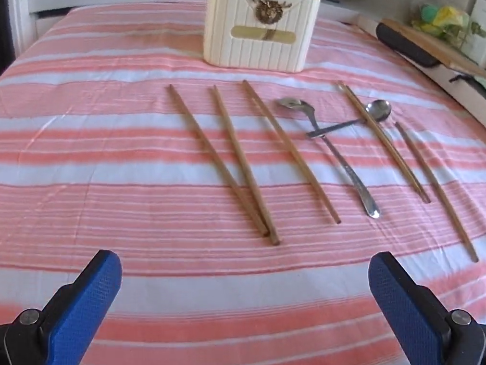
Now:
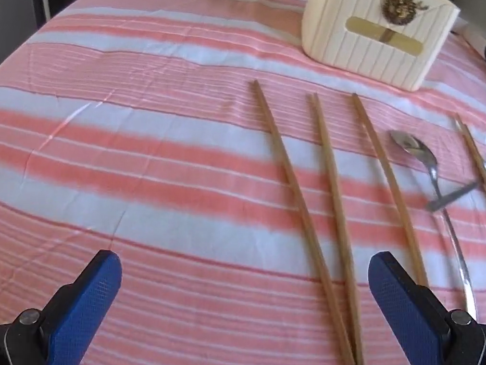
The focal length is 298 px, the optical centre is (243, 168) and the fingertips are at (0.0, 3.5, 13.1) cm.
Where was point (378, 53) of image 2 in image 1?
[260, 49]
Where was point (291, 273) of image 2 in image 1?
[209, 184]
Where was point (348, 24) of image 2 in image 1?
[232, 32]
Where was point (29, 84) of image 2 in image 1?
[5, 112]
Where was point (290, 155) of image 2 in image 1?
[200, 123]
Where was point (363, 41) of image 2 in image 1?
[247, 42]
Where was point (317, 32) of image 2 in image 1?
[211, 44]
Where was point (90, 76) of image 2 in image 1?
[51, 101]
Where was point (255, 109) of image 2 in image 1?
[172, 102]
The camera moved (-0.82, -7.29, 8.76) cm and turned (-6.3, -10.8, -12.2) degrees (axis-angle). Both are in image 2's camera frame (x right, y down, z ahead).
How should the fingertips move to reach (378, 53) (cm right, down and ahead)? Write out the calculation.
Match in image 1: (260, 49)
Lens distortion: too large to triangulate
Depth ≈ 28.7 cm
Right of the camera ≈ 14.9 cm
Down from the camera ≈ -12.7 cm
Offset = (right, down, depth) - fingertips = (14.9, -12.7, 28.7) - (0.0, 3.5, 13.1) = (14.9, -16.2, 15.6) cm
Between the fingers? no
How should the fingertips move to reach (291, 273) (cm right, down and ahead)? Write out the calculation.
Match in image 1: (209, 184)
Lens distortion: small
Corrected for the turn = (209, 184) rotated by (6.3, 10.8, 12.2) degrees = (266, 150)
Disparity in y = 150 - 273 = -123 px
Pixels from centre = 150 - 168 = -18 px
Depth = (focal length · move down - pixels from centre · move ahead) / disparity = (298 · (-7.29) - (-18) · 8.76) / (-123) = (-2172.42 - (-157.68)) / (-123) = -2014.74 / (-123) = 16.4 cm
Right of the camera ≈ 2.8 cm
Down from the camera ≈ 6.0 cm
Offset = (right, down, depth) - fingertips = (2.8, 6.0, 16.4) - (0.0, 3.5, 13.1) = (2.8, 2.5, 3.3) cm
Between the fingers? no
